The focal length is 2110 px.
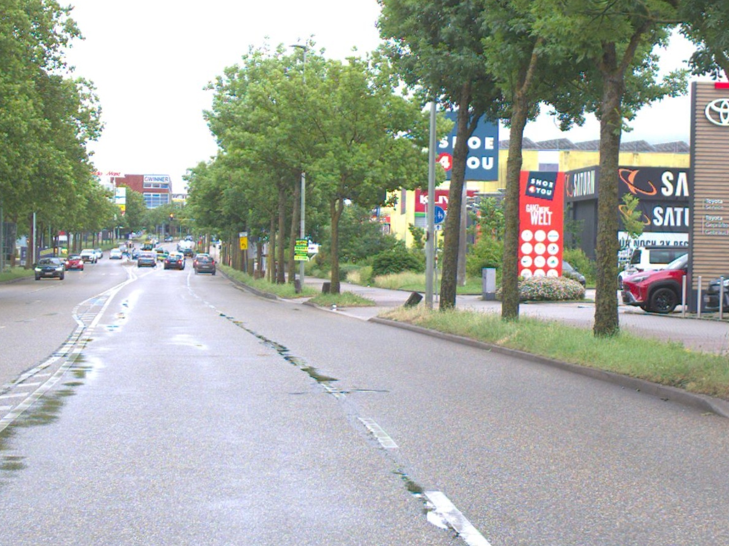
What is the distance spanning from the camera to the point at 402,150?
6728 cm

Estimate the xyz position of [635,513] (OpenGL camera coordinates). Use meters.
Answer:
(1.58, -1.39, -12.34)

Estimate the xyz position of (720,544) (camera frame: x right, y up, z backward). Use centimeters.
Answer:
(186, -141, -1113)

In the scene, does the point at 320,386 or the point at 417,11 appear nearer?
the point at 320,386

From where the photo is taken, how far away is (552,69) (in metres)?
36.5

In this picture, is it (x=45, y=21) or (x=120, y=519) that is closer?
(x=120, y=519)

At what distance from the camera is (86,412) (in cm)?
1928

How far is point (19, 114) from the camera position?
73.9 metres

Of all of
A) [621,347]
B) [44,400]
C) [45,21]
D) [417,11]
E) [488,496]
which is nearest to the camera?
[488,496]

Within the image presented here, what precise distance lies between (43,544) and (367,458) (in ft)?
16.1

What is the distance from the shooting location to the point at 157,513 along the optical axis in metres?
11.9

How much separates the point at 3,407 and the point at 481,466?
6.57m

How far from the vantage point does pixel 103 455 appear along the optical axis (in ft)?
50.5

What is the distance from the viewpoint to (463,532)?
1165cm

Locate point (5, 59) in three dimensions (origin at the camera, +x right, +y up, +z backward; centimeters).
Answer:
(-1267, 748, -7417)

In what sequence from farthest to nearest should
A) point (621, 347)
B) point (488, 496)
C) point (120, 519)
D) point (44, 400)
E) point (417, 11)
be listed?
point (417, 11)
point (621, 347)
point (44, 400)
point (488, 496)
point (120, 519)

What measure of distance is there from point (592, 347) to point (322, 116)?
133 feet

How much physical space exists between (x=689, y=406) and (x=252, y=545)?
10209 mm

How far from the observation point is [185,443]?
16591mm

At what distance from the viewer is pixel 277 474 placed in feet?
46.4

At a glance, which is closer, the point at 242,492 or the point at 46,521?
the point at 46,521

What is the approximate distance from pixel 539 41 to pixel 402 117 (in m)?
31.6

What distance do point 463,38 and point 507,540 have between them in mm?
33232
